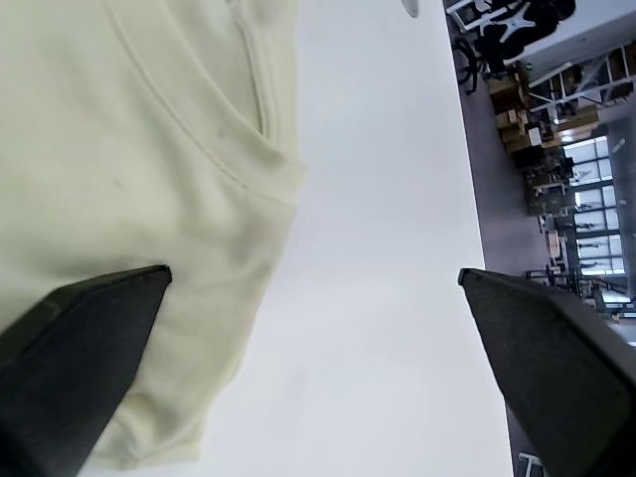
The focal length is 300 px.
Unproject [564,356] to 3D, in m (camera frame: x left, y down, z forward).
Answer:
(-0.046, 0.019, 0.055)

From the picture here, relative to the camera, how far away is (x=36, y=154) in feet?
0.231

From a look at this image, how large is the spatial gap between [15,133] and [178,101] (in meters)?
0.044

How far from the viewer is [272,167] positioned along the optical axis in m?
0.128

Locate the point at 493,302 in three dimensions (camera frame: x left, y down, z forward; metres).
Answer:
(-0.048, 0.013, 0.082)

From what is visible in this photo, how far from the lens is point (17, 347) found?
4.9cm

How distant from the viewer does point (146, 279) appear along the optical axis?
0.280 ft

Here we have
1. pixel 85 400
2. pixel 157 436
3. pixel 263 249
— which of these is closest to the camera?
pixel 85 400

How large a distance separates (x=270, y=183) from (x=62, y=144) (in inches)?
2.67

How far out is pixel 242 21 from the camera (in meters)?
0.122

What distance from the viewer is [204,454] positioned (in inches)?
3.79

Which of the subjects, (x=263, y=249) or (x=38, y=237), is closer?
(x=38, y=237)

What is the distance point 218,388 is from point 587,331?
99 millimetres

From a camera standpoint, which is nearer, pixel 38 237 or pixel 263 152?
pixel 38 237

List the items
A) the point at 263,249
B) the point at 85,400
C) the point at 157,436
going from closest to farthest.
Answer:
the point at 85,400
the point at 157,436
the point at 263,249

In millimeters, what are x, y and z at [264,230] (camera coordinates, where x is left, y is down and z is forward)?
(21, -10, 121)

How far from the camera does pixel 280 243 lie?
128mm

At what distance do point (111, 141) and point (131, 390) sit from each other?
70 millimetres

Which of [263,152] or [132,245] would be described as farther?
[263,152]

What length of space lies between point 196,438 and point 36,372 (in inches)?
2.29

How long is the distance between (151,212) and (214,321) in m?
0.041

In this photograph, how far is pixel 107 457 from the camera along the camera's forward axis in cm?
8.0

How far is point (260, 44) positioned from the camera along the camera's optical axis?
0.421ft
